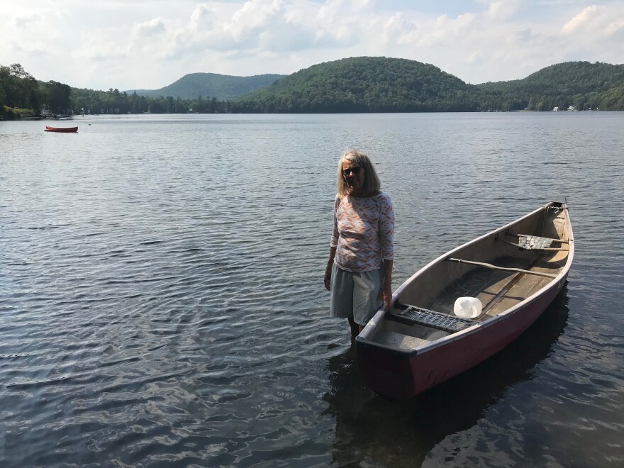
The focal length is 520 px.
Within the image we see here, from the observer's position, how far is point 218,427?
671 cm

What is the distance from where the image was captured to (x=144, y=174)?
31781 mm

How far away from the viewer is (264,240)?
15.9 m

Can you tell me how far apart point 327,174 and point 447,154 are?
15650 mm

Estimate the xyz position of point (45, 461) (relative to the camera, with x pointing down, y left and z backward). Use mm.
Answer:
(2670, 3127, -6062)

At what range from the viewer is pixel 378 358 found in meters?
6.34

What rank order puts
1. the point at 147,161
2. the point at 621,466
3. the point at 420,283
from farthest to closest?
the point at 147,161
the point at 420,283
the point at 621,466

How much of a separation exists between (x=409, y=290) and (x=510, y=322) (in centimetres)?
165

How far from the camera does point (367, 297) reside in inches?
268

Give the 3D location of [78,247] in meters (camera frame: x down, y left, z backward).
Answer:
(0.40, 6.75, -14.95)

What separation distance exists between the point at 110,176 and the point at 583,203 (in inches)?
992

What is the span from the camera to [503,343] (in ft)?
26.9

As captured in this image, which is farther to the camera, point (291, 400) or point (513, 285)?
point (513, 285)

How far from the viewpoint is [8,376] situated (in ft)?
25.8

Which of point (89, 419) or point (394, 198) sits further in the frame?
point (394, 198)

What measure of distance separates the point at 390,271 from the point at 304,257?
741 cm

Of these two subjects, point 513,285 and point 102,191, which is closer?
point 513,285

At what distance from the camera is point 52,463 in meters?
6.05

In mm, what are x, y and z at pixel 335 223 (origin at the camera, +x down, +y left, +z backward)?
(-135, -313, -6816)

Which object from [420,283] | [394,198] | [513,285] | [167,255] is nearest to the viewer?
[420,283]

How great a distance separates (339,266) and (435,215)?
13.1m

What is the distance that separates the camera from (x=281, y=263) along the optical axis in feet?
44.0

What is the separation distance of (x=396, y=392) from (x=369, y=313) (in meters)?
1.07
